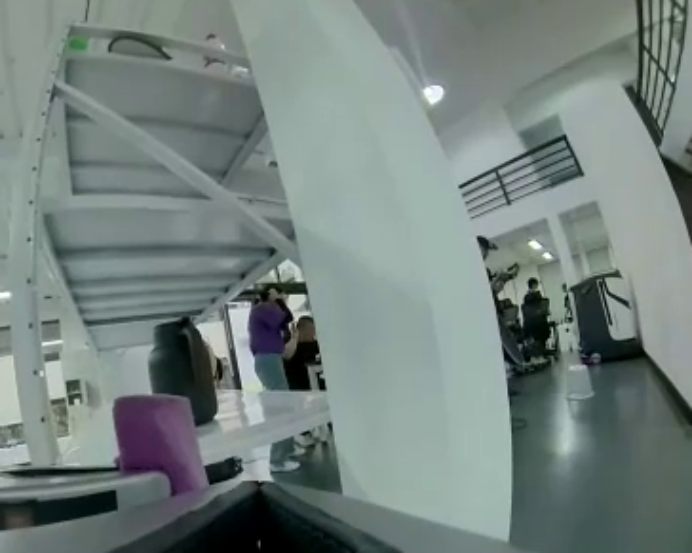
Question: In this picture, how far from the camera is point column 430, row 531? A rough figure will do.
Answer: About 6 centimeters from the camera.

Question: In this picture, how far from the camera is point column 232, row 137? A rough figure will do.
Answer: About 79 centimeters from the camera.

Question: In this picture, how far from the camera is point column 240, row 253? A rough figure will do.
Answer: About 68 centimeters from the camera.

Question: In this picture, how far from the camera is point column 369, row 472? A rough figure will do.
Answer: About 38 centimeters from the camera.

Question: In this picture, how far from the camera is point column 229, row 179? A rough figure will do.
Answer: About 93 centimeters from the camera.

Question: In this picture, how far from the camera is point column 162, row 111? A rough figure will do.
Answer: About 60 centimeters from the camera.

